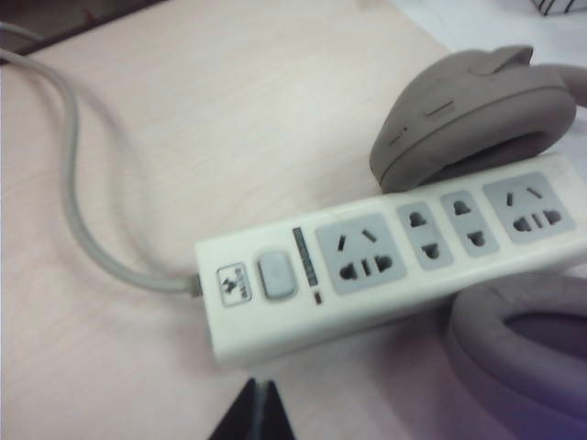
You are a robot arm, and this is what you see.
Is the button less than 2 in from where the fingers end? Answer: No
